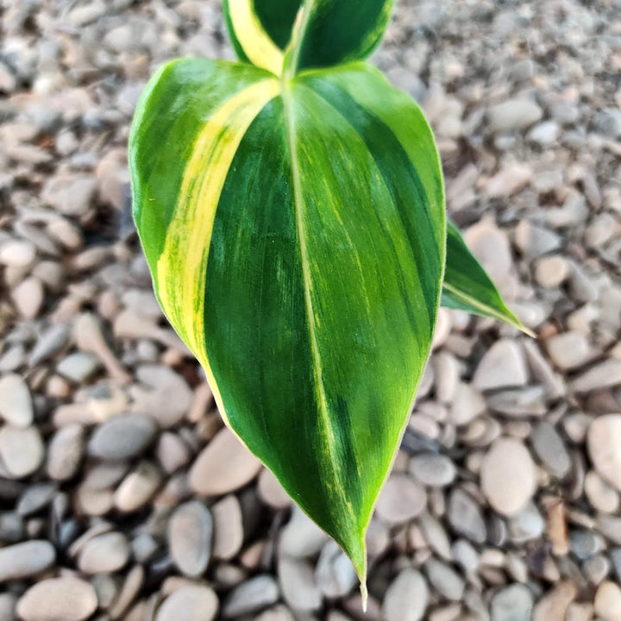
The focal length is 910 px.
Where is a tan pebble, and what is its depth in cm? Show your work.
Location: (508, 476)
Endpoints: (506, 438), (510, 515)
Span in pixels = √((510 − 506)² + (515 − 438)²) = 77 px
Actual span ≈ 2.6 cm
Distance = focal length × actual span / span in pixels = 910 × 2.6 / 77 = 30.7 cm
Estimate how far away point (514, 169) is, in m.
0.41
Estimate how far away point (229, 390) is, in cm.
20.5
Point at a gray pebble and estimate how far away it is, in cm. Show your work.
Location: (191, 538)
Endpoints: (191, 501), (191, 577)
Span in pixels = 577 − 501 = 76 px
Actual span ≈ 2.4 cm
Distance = focal length × actual span / span in pixels = 910 × 2.4 / 76 = 28.7 cm
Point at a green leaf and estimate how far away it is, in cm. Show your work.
Location: (297, 266)
Endpoints: (246, 67), (362, 580)
Span in pixels = √((362 − 246)² + (580 − 67)²) = 526 px
Actual span ≈ 12.1 cm
Distance = focal length × actual span / span in pixels = 910 × 12.1 / 526 = 20.9 cm
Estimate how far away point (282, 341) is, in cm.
20.4
